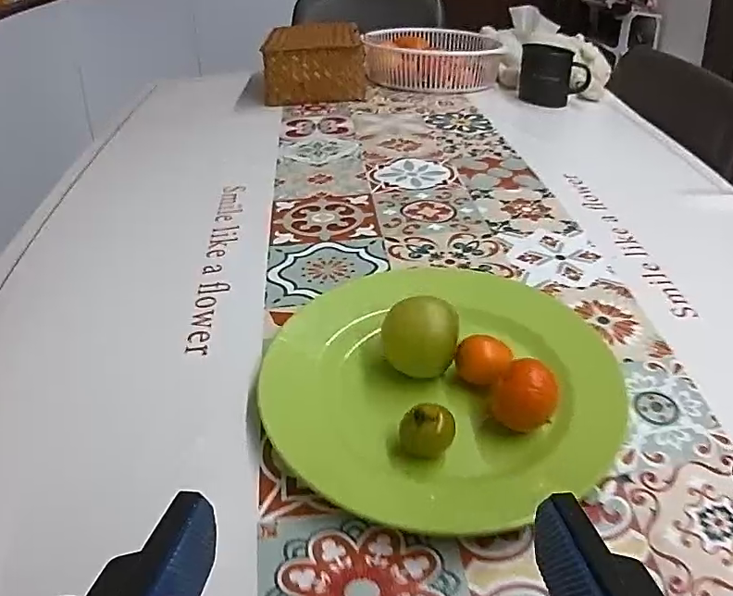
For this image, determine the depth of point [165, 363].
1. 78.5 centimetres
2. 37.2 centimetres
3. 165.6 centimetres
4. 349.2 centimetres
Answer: 2.
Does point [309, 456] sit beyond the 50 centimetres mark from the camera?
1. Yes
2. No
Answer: 2.
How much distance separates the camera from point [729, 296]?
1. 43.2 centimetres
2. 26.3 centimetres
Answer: 1.
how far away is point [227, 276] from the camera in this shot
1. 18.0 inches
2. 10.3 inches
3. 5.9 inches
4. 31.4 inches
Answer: 1.
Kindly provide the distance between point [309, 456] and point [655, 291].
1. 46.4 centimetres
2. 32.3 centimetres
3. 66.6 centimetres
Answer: 2.
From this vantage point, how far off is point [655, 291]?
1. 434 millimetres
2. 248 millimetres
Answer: 1.
